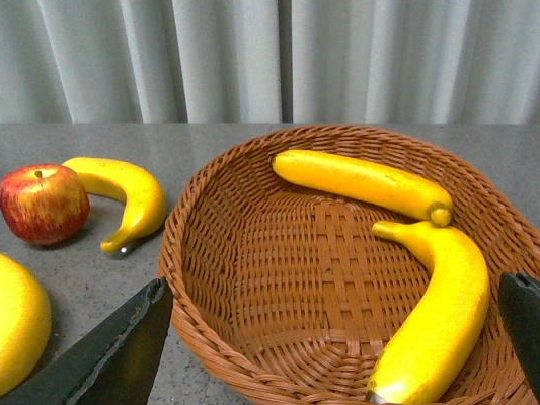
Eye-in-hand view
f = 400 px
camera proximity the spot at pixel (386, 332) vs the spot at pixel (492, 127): The spot at pixel (386, 332).
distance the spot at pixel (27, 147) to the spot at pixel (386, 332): 56.8 cm.
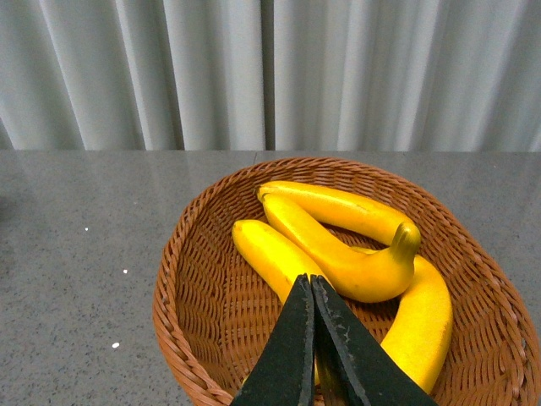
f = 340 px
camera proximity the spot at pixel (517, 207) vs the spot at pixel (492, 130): The spot at pixel (517, 207).
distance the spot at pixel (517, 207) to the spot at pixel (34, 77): 82.0 cm.
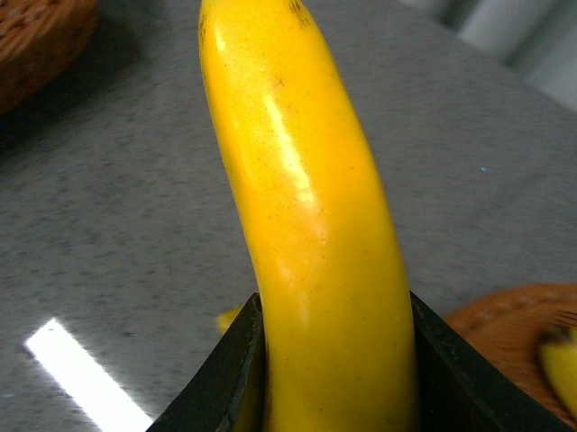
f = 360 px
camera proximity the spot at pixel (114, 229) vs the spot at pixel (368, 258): The spot at pixel (368, 258).
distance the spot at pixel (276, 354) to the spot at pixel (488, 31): 39.7 cm.
